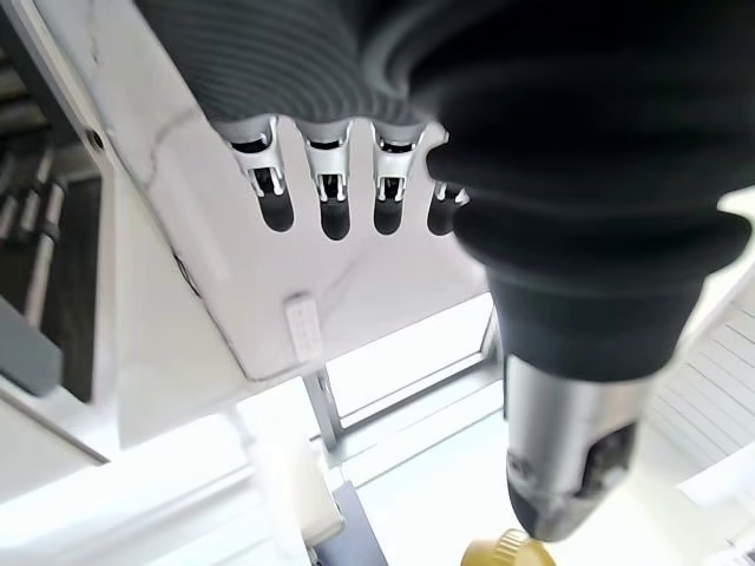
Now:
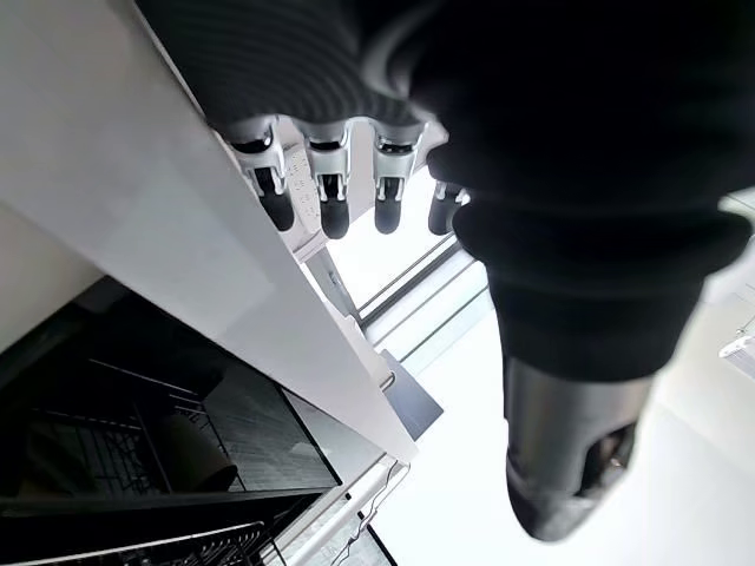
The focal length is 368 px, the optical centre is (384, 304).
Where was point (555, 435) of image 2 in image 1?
on the gripper
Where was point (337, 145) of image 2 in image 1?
on the gripper
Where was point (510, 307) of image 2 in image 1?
on the gripper
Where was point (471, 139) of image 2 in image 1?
on the gripper
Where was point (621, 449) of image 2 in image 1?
on the gripper
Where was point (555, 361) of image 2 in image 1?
on the gripper
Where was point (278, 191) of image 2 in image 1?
on the gripper
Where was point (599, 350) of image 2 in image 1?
on the gripper
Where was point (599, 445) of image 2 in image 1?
on the gripper
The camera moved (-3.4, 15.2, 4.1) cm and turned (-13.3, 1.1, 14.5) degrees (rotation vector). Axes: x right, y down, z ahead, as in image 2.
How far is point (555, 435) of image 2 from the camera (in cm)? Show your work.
Same point in image 1: it moves with the camera, so can't triangulate
Depth: about 7.5 cm
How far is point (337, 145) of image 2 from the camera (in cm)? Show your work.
Same point in image 1: it moves with the camera, so can't triangulate
Depth: about 12.9 cm
